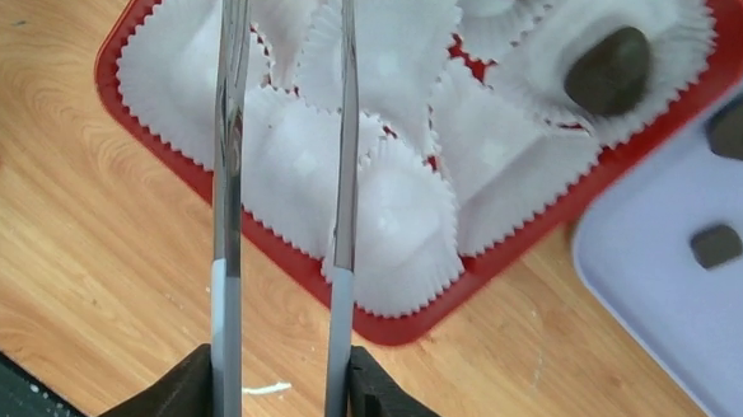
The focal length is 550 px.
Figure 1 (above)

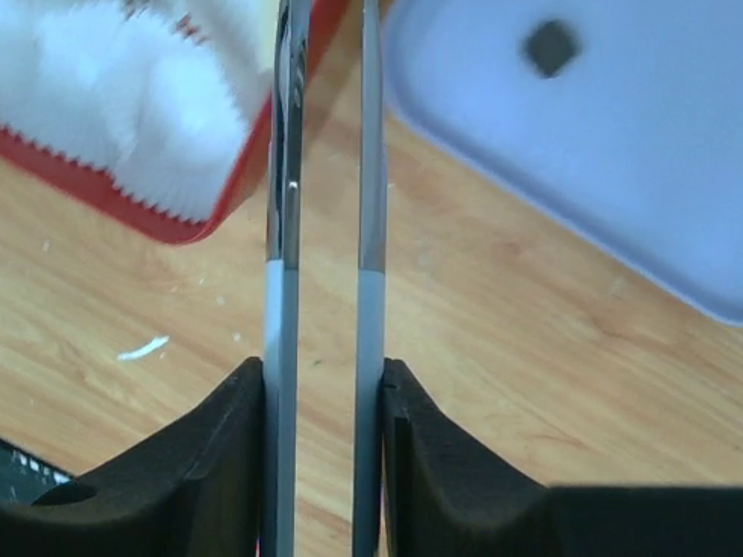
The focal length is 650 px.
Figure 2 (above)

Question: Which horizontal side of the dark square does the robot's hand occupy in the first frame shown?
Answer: left

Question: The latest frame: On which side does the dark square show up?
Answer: right

